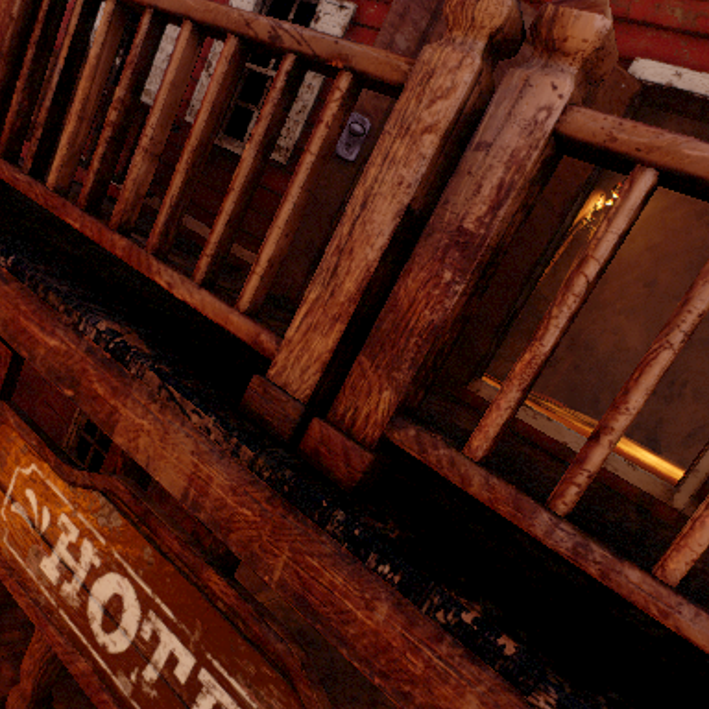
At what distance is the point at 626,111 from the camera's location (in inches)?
167

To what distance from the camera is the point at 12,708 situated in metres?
2.54

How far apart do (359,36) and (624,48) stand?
7.12ft

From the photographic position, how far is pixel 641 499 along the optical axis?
3.86 metres

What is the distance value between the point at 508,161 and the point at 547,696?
3.41ft

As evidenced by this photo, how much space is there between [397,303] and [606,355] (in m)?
14.4

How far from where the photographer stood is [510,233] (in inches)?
54.5

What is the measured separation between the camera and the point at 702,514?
3.50 feet

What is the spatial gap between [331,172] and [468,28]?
273 centimetres

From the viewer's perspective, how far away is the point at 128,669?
1489mm

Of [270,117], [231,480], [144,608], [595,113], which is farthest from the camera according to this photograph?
[270,117]

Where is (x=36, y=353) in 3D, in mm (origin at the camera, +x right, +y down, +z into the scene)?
(-1008, 5, 1830)

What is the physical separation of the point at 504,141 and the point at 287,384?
0.72 m

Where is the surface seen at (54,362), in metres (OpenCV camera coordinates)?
(-0.92, 0.03, 1.78)

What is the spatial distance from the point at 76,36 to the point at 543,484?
8.52 feet

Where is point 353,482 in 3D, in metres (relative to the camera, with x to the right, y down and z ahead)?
(0.00, 0.30, 1.35)

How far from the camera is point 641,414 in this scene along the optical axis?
579 inches

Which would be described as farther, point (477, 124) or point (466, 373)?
point (466, 373)

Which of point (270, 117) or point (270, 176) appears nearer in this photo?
point (270, 117)

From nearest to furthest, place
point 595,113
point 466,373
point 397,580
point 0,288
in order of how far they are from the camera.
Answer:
point 397,580 → point 595,113 → point 0,288 → point 466,373

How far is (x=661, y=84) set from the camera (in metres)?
4.15

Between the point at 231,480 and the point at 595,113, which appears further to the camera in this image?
the point at 231,480

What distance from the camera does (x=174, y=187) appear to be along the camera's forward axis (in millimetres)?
1849
